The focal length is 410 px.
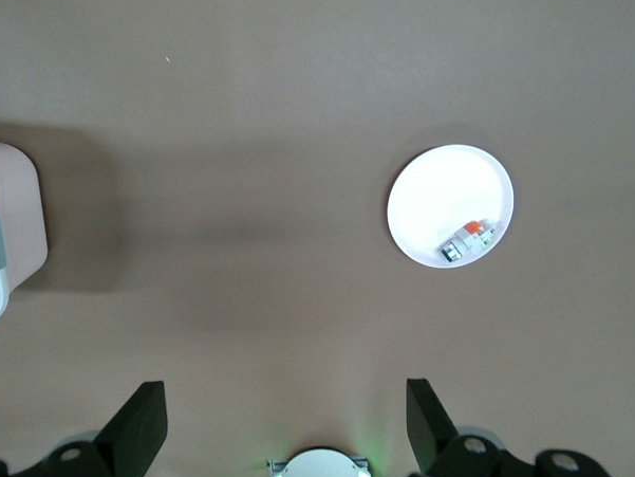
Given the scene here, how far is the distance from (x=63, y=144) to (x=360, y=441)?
27.46 inches

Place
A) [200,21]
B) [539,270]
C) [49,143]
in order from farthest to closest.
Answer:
[539,270], [49,143], [200,21]

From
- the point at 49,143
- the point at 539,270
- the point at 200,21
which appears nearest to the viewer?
the point at 200,21

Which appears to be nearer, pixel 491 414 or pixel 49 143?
pixel 49 143

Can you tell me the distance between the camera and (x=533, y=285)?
2.164ft

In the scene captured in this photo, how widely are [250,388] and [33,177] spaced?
471 mm

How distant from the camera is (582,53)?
0.550 meters

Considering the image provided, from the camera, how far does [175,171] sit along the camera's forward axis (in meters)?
0.588

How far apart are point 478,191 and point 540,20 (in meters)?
0.235

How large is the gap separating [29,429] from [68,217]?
426 mm

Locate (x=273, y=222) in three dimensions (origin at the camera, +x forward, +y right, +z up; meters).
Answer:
(0.616, -0.067, 0.024)

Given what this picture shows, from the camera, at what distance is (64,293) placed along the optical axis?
2.117 ft

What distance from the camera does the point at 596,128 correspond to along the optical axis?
1.911 feet

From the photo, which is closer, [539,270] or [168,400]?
[539,270]

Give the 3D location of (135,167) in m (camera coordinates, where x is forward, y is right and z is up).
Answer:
(0.584, -0.262, 0.102)

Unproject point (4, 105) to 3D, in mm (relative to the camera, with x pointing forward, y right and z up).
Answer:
(553, -431, 184)

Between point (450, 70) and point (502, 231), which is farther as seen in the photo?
point (502, 231)

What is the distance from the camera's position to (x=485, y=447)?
10.2 centimetres

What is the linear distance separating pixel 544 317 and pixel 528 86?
372mm

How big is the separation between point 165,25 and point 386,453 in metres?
0.791

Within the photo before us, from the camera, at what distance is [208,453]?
2.480ft

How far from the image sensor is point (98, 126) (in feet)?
1.854

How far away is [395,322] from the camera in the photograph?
2.215 ft
